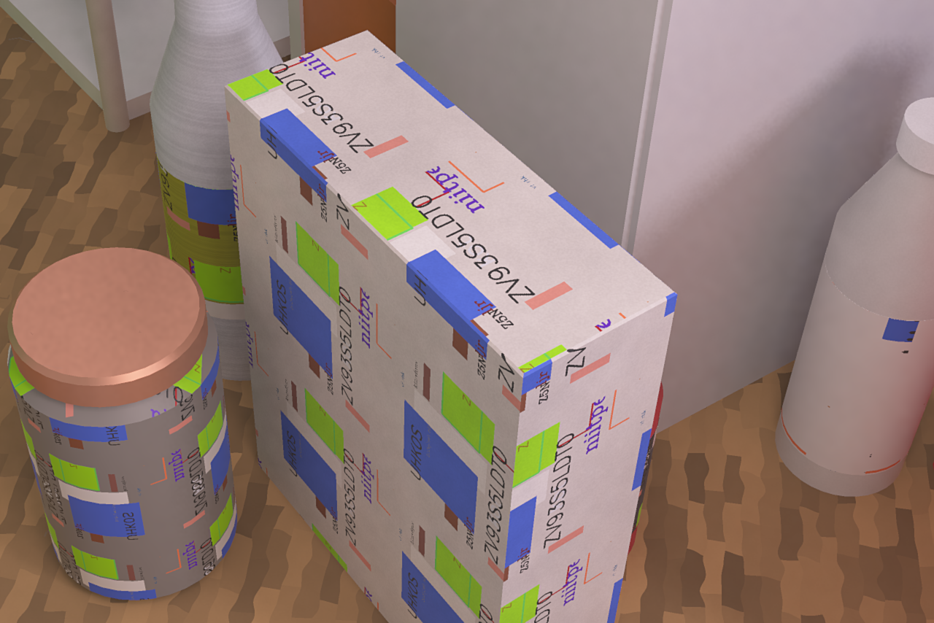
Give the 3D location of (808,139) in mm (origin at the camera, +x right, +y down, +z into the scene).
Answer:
(136, -68, 604)

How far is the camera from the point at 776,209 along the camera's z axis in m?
0.623

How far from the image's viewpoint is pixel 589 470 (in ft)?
1.601

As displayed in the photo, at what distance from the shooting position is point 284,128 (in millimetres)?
502

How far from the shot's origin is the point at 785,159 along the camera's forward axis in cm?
60.3

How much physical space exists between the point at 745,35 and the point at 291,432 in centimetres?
23.4

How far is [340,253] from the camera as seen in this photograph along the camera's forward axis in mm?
496

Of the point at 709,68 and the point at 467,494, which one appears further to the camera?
the point at 709,68

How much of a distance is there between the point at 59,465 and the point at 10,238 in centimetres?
24.0

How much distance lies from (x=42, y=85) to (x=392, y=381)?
42.9 centimetres

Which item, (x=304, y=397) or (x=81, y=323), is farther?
(x=304, y=397)

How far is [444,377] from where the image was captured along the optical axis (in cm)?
47.0

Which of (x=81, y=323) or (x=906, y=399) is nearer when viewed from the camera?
(x=81, y=323)

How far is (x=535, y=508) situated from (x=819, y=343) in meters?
0.191

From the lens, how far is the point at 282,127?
1.646ft

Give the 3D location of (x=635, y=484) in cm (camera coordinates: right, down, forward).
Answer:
(5.7, 5.9, 51.6)

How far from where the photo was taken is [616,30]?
0.527 metres

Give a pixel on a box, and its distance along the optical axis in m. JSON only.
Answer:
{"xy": [438, 346], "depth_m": 0.465}
